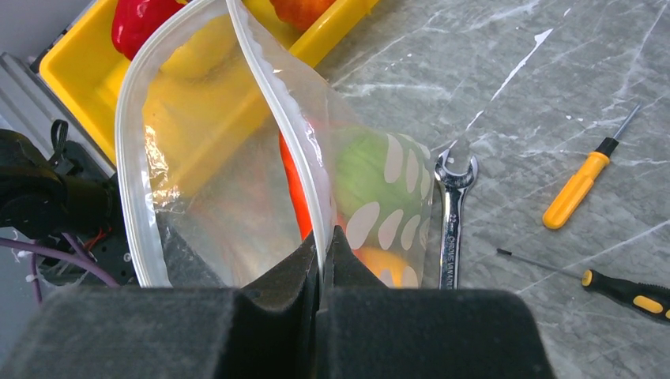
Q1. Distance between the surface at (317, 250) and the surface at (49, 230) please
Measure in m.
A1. about 0.356 metres

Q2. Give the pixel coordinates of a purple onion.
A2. no purple onion visible

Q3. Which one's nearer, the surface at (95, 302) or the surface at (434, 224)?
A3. the surface at (95, 302)

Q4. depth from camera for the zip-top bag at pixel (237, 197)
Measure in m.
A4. about 0.386 metres

